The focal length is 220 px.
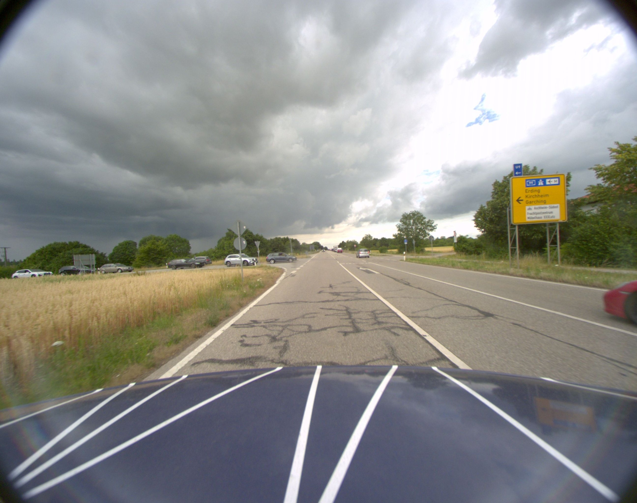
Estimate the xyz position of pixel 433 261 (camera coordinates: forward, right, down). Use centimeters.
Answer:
(1870, 952, 63)

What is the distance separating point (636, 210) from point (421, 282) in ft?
45.5

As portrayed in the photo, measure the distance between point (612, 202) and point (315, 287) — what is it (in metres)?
18.6

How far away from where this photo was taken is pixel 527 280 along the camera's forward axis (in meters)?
9.41

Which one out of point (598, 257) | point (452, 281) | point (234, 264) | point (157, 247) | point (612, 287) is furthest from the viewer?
point (157, 247)

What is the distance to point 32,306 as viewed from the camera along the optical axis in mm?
5063

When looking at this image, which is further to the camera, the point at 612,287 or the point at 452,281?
the point at 452,281

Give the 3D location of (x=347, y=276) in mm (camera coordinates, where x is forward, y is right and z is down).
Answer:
(12853, 1611, 1288)

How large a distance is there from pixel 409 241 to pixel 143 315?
45492mm

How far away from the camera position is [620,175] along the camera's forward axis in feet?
44.3

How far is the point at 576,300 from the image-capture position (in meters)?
6.09

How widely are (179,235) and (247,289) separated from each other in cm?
5749

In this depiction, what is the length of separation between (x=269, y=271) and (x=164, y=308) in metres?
13.0

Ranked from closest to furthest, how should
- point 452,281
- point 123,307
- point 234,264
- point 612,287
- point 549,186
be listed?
point 123,307 < point 612,287 < point 452,281 < point 549,186 < point 234,264

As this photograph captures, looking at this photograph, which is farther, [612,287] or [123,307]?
[612,287]

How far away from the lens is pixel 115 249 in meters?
72.2

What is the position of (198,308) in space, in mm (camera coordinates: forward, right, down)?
(6079, -3305, 1489)

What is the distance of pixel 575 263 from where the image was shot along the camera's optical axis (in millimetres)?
14443

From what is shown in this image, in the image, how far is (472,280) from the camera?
9907mm

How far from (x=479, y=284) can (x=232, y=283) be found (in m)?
10.2

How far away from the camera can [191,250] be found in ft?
189

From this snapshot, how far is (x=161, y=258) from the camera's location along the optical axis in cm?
4852

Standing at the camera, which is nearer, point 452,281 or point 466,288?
point 466,288
